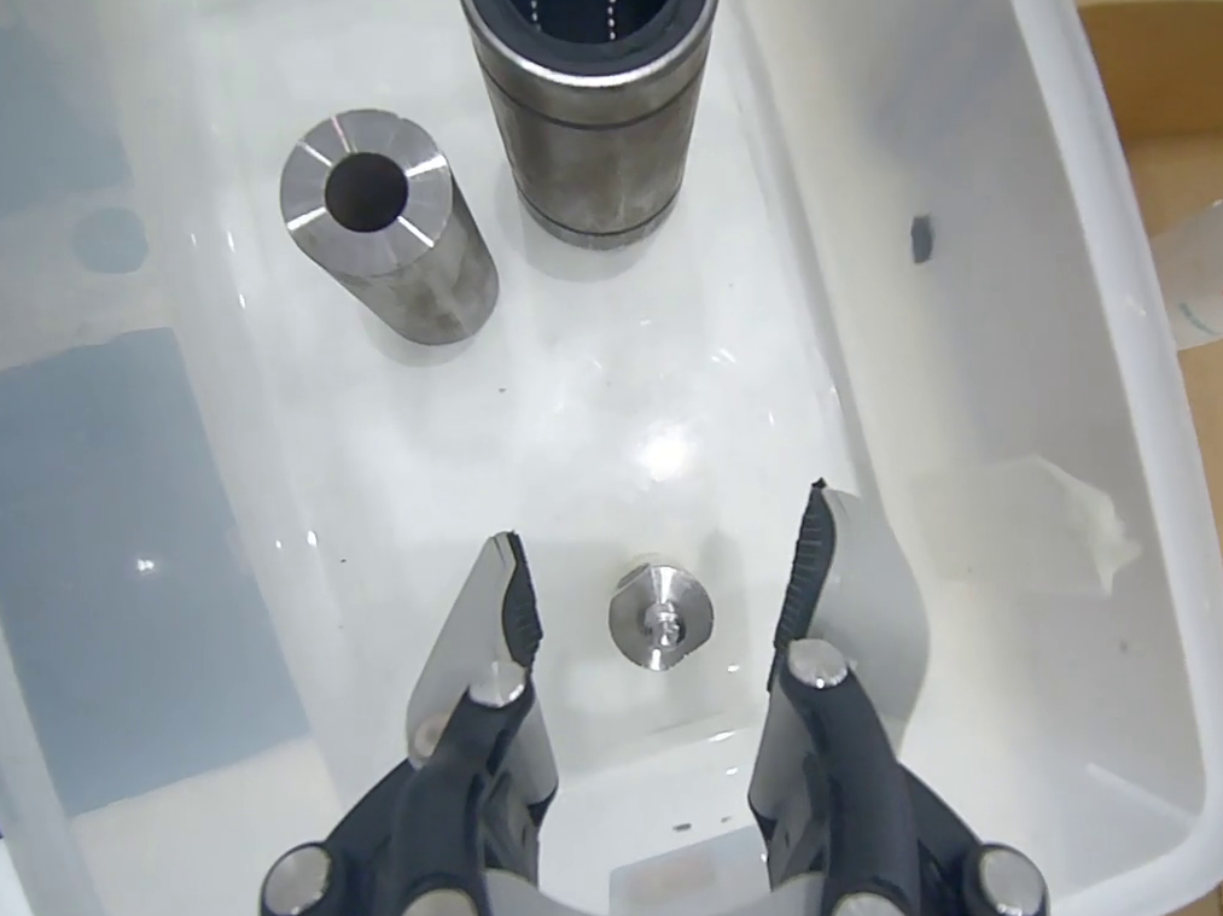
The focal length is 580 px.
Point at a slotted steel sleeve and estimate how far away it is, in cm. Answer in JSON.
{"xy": [389, 244], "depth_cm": 12.6}
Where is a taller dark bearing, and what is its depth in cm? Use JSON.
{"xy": [590, 89], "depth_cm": 10.9}
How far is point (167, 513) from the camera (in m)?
0.171
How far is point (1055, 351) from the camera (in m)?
0.103
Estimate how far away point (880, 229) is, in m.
0.146
